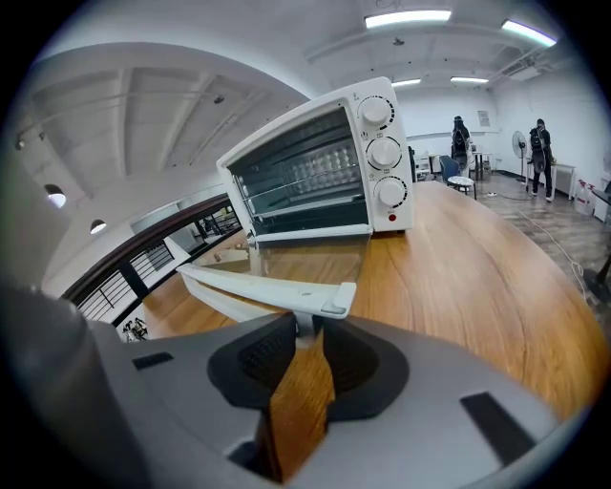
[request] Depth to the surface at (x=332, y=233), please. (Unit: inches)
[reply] roughly 11.5 in
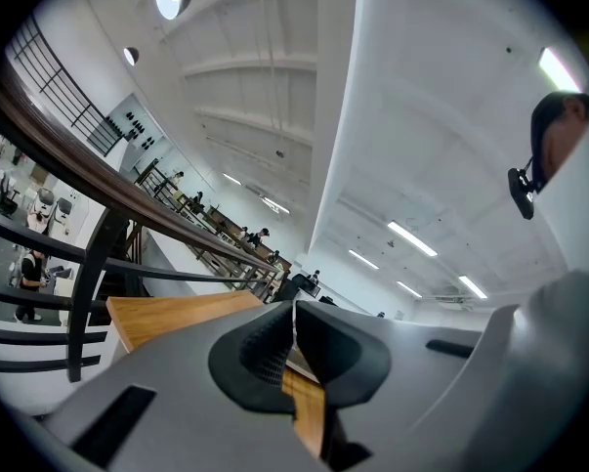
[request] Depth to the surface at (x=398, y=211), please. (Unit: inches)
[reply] roughly 115.7 in
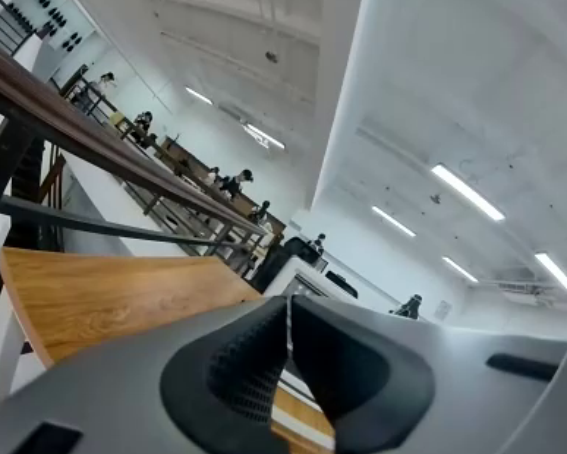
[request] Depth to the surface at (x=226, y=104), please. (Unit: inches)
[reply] roughly 200.7 in
